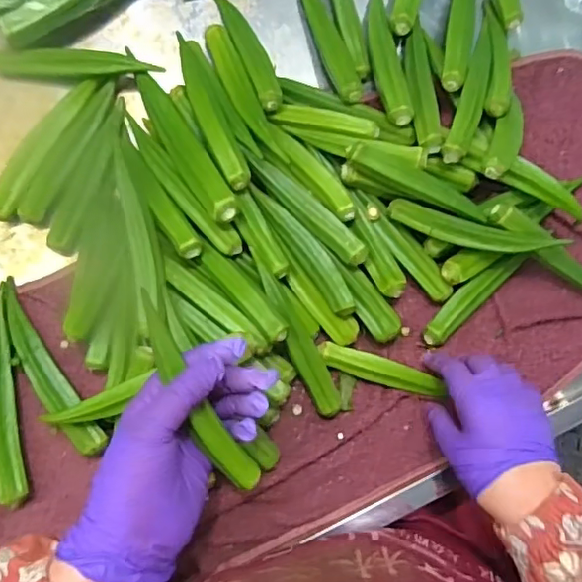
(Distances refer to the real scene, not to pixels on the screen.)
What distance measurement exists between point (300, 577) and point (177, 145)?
32.3 centimetres

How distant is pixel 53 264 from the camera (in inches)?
18.19

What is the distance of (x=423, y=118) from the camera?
1.527ft

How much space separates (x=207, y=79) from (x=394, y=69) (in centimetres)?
15.4

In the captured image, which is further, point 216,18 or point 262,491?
point 216,18

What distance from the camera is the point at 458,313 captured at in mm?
461

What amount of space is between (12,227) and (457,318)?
37.3 centimetres

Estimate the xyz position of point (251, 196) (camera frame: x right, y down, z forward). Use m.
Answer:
(-0.031, -0.074, 0.447)

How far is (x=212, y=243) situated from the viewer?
0.436 m

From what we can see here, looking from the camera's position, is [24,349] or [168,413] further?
[24,349]

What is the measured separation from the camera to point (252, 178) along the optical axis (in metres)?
0.447

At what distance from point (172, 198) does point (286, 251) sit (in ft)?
0.319

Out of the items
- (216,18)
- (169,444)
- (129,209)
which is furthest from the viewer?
(216,18)

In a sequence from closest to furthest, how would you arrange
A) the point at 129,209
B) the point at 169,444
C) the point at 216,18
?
the point at 169,444
the point at 129,209
the point at 216,18

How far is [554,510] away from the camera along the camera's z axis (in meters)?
0.353

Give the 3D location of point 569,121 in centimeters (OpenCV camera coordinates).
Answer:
(24.7, -15.0, 51.0)

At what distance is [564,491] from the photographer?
0.363m

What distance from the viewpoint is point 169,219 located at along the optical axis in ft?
1.418

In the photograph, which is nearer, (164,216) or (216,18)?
(164,216)

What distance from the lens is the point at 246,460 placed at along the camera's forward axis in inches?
13.77

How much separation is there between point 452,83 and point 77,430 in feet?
1.317

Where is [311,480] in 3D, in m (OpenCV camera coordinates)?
(0.016, 0.151, 0.443)

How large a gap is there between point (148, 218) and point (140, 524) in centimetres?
22.7
